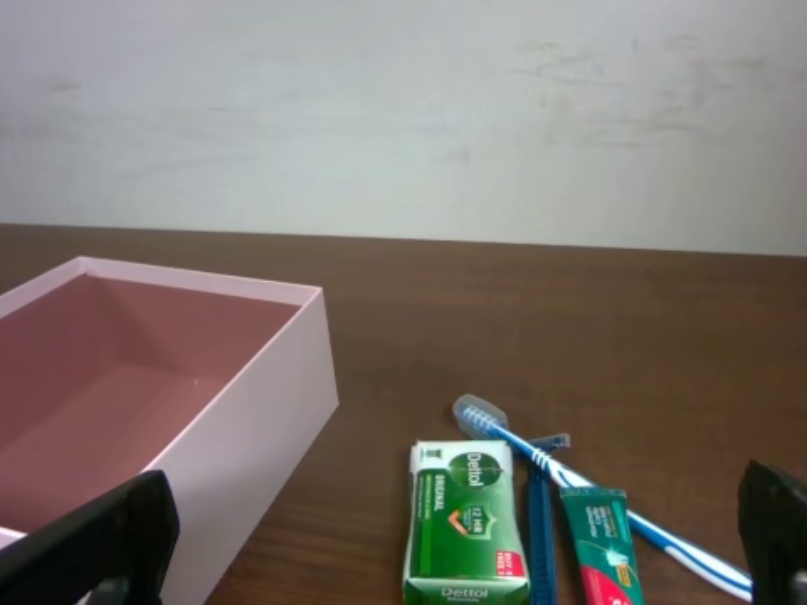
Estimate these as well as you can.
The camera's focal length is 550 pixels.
If the green Dettol packet at (466, 568) is towed to the left on screen, is it being pulled toward the toothpaste tube at (594, 505)?
Answer:
no
If the green Dettol packet at (466, 568) and the toothpaste tube at (594, 505) swapped places, which way would the toothpaste tube at (594, 505) have to move across the image, right or left?
Answer:
left
If a loop walks image rows from top to bottom, which of the blue toothbrush at (481, 419) or the green Dettol packet at (466, 568) does it hit first?
Answer:
the blue toothbrush
Trimming the image upward from its lower edge, which of the green Dettol packet at (466, 568) or the blue toothbrush at (481, 419) is the first to be trimmed off?
Answer:
the green Dettol packet
